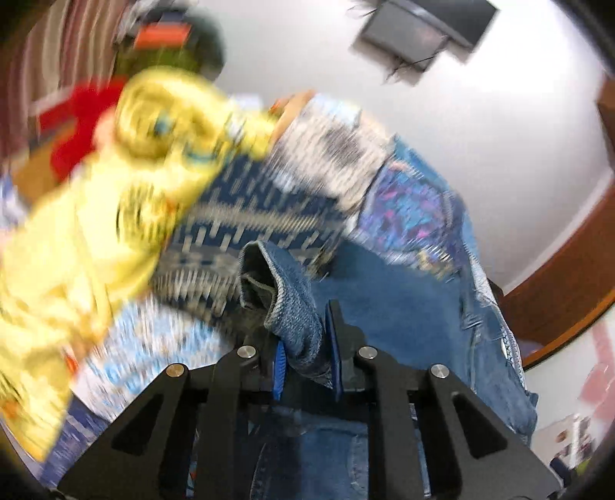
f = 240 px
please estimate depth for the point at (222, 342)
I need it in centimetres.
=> The camera is 19.7 centimetres from the point at (222, 342).
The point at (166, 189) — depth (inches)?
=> I'd say 9.3 inches.
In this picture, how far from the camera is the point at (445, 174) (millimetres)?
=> Approximately 1292 millimetres.
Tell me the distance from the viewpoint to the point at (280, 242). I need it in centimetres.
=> Around 27.7 centimetres.
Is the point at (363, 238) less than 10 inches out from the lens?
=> No
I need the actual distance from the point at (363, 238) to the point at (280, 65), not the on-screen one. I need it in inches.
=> Around 49.5 inches, point to point.
